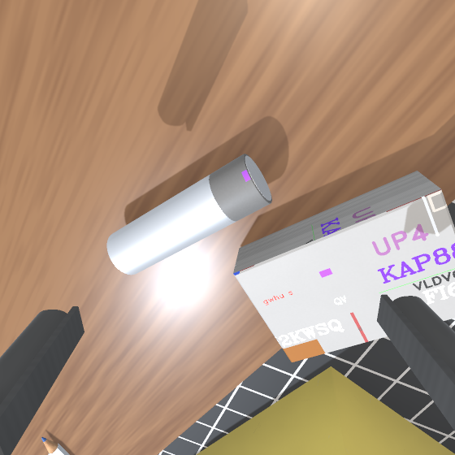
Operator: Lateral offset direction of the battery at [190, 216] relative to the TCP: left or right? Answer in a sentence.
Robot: The battery at [190, 216] lies to the gripper's left.
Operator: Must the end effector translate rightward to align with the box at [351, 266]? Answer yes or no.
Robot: yes
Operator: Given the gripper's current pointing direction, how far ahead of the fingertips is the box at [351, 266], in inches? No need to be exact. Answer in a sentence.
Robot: In the pointing direction, the distance still to close between the jaws and the box at [351, 266] is 1 in.
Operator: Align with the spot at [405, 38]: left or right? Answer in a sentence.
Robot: The side of the gripper that the spot at [405, 38] is on is the right.
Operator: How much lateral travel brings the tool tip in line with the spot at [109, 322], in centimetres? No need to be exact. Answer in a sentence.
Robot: Centering the tool tip on the spot at [109, 322] calls for a sideways translation of 7 cm to the left.
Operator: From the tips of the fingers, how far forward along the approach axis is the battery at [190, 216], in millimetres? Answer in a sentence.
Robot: The battery at [190, 216] lies ahead of the gripper tips, along the gripper axis, by 33 mm.
